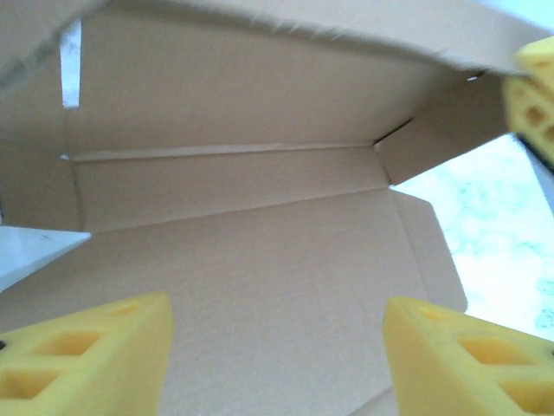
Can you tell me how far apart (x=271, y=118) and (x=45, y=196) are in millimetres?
142

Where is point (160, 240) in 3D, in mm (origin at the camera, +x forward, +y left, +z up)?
(215, 73, -22)

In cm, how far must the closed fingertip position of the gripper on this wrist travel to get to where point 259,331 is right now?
14.8

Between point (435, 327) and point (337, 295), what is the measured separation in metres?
0.207

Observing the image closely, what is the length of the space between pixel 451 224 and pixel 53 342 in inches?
15.57

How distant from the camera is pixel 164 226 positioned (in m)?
0.219

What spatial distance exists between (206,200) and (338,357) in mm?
155

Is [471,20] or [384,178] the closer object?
[471,20]

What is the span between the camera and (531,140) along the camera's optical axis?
0.177 metres

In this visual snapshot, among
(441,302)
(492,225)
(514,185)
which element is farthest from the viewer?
(514,185)

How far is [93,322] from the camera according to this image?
7.2 cm

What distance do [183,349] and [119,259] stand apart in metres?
0.066

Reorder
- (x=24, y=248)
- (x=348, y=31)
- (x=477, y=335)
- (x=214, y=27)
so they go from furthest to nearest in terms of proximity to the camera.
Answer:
(x=24, y=248) > (x=214, y=27) > (x=348, y=31) > (x=477, y=335)

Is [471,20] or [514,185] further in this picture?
[514,185]

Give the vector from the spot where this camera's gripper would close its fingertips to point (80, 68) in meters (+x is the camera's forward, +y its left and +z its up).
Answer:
(0.038, 0.079, 0.084)

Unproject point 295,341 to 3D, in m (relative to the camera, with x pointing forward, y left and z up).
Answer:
(0.243, -0.014, -0.097)

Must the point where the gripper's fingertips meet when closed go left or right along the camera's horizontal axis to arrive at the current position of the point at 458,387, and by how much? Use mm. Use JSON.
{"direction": "right", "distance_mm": 31}

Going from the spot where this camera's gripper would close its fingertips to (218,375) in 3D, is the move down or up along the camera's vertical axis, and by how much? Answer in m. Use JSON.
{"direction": "down", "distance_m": 0.076}

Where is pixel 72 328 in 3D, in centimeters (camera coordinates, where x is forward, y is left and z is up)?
(7.0, 4.3, -2.5)

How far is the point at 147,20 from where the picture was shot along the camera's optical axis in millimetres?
119

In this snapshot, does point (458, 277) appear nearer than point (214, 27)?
No

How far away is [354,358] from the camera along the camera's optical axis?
10.39 inches

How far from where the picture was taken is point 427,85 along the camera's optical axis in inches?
9.57

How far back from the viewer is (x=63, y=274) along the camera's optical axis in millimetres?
184

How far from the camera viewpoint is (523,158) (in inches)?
20.82

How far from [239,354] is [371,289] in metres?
0.131

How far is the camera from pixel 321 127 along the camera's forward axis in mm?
265
